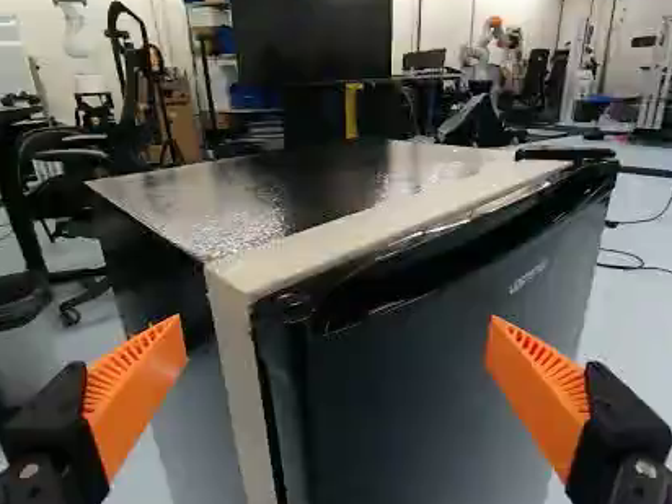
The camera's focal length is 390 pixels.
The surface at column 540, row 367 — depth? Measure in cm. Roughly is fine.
The depth is 14 cm.

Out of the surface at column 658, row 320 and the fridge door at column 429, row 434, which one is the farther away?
the surface at column 658, row 320

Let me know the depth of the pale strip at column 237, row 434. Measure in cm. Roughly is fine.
Around 27 cm.

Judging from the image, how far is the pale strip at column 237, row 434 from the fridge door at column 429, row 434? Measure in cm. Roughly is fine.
About 13 cm, straight-line.

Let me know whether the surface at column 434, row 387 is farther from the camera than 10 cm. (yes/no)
yes

